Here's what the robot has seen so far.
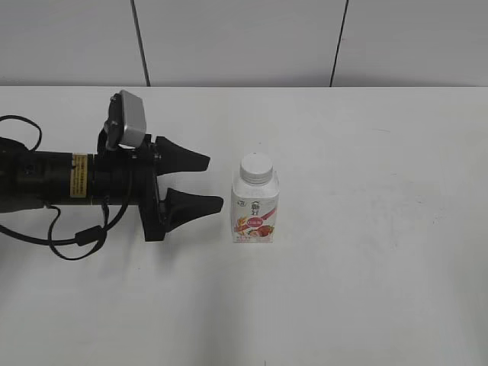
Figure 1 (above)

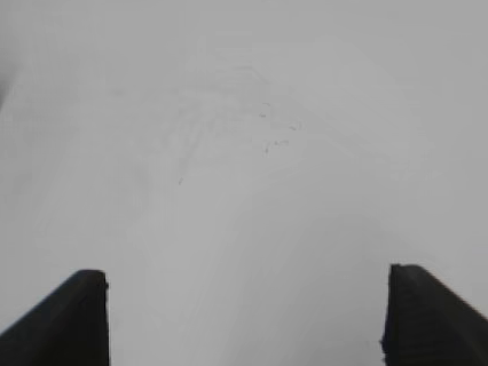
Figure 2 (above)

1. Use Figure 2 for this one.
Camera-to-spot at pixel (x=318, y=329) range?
35.8 cm
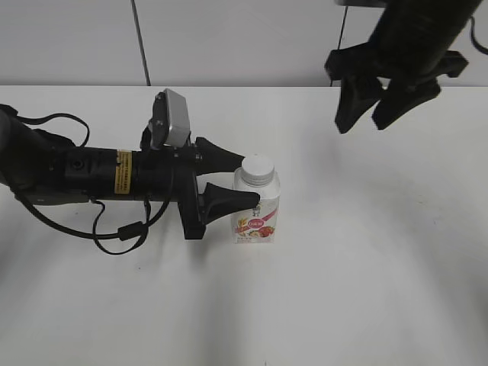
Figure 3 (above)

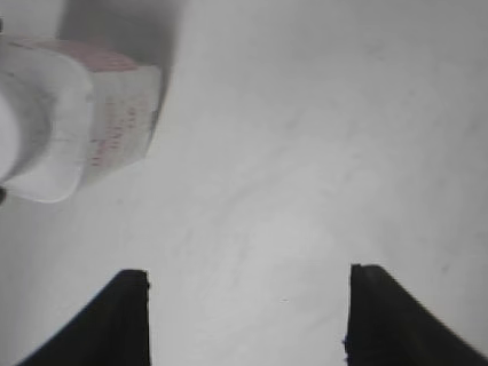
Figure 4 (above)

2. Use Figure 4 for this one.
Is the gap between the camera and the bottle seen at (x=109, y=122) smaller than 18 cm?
no
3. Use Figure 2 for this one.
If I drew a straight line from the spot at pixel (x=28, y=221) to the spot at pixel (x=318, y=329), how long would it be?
22.2 cm
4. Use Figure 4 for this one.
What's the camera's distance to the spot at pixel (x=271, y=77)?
28.6 cm
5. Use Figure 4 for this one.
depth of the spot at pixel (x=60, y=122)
20.8 cm
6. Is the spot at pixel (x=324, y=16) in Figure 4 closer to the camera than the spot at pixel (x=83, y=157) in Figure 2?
yes
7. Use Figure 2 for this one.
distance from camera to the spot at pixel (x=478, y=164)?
43.8 cm
